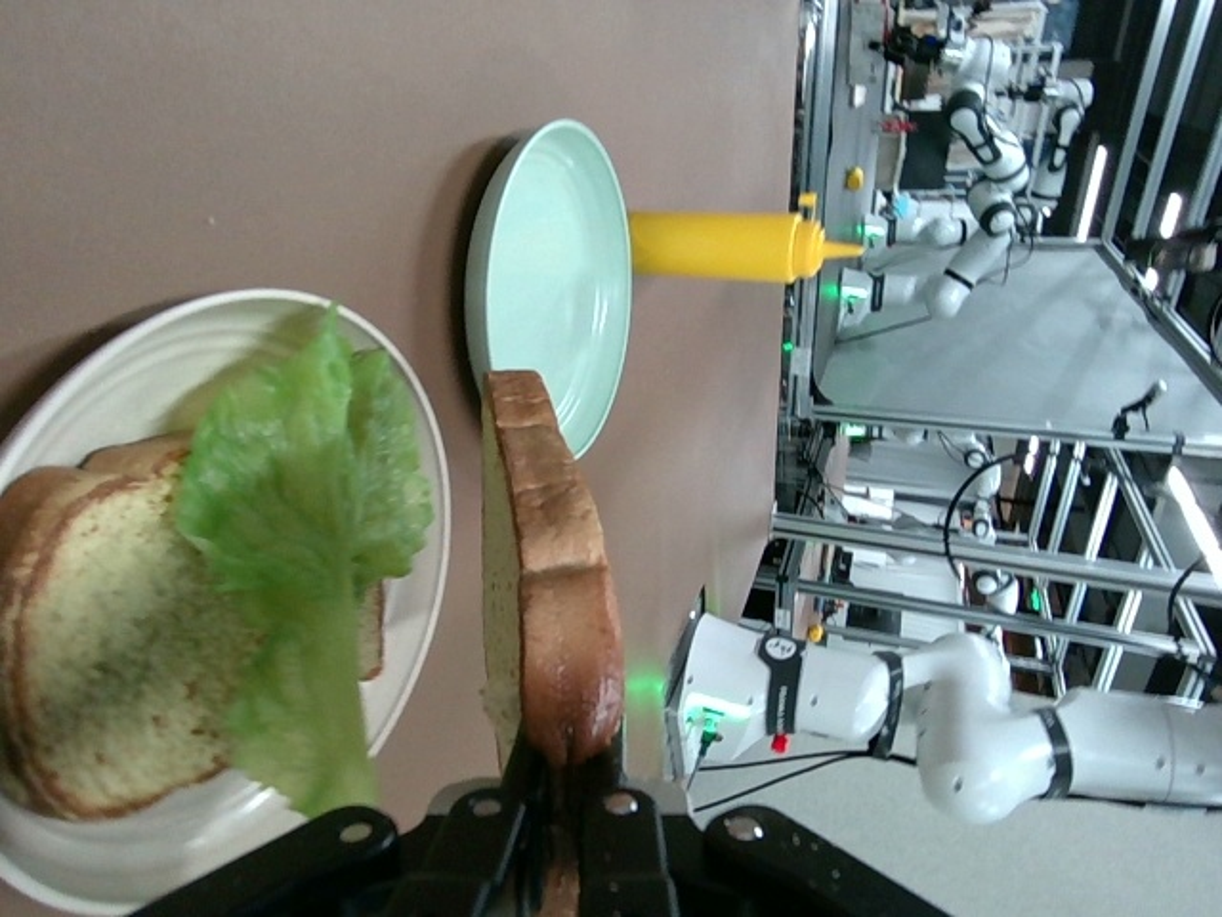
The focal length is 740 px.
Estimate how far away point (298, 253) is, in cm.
28.6
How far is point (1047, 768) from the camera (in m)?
0.825
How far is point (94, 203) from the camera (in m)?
0.212
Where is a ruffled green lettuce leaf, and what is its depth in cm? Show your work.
Location: (306, 554)
Edge pixels: (264, 338), (373, 793)
Size in pixels = sqrt((373 - 264)**2 + (793 - 338)**2) = 468 px
True size ~ 16.1 cm
Distance from the camera = focal length * true size / size in pixels = 740 * 16.1 / 468 = 25.5 cm
